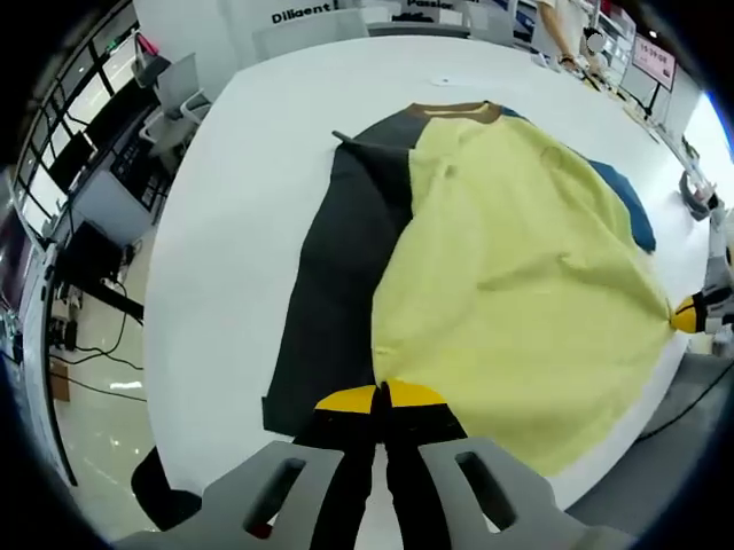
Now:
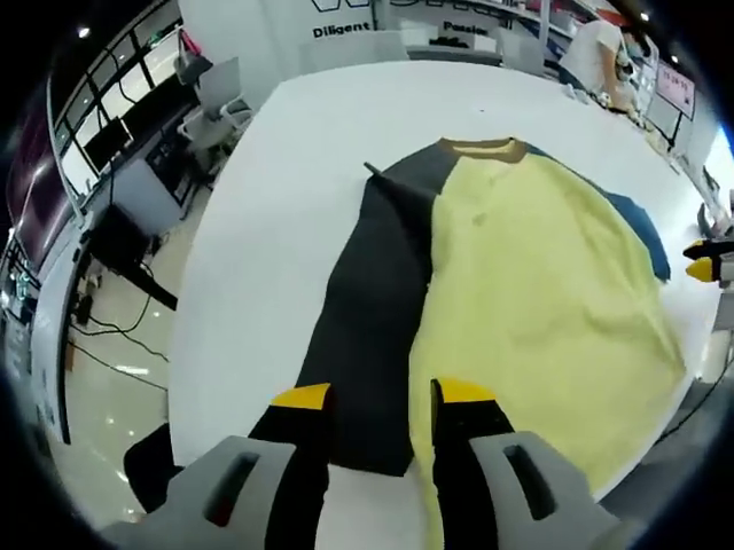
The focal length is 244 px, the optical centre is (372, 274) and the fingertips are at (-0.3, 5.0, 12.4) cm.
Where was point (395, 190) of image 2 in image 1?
[366, 154]
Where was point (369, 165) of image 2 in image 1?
[338, 133]
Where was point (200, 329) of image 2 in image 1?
[171, 338]
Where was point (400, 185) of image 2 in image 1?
[371, 148]
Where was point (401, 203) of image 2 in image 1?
[373, 165]
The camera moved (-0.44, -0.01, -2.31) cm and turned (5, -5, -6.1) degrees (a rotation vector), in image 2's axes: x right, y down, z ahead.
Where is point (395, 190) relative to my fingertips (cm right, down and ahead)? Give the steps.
Match in image 1: (366, 154)
Lens distortion: small
Without the rotation = (366, 154) rotated by (-5, 5, 6.1) degrees = (398, 180)
Parallax in y = 180 - 190 = -10 px
Pixels from centre = 180 - 274 = -94 px
Depth = (focal length * move down - pixels from centre * move ahead) / parallax = (244 * (-0.01) - (-94) * (-2.31)) / (-10) = (-2.44 - 217.14) / (-10) = -219.58 / (-10) = 22.0 cm
Right of the camera ≈ 2.1 cm
Down from the camera ≈ -7.9 cm
From the fingertips = (right, down, depth) - fingertips = (2.1, -7.9, 22.0) - (-0.3, 5.0, 12.4) = (2.4, -12.9, 9.6) cm
Is that point where the fingertips would close? no
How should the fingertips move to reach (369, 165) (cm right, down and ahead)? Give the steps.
Match in image 1: (338, 133)
Lens distortion: too large to triangulate
Depth by eye ≈ 25.8 cm
Right of the camera ≈ -0.3 cm
Down from the camera ≈ -12.5 cm
From the fingertips = (right, down, depth) - fingertips = (-0.3, -12.5, 25.8) - (-0.3, 5.0, 12.4) = (0.0, -17.5, 13.4) cm
Is that point where the fingertips would close? no
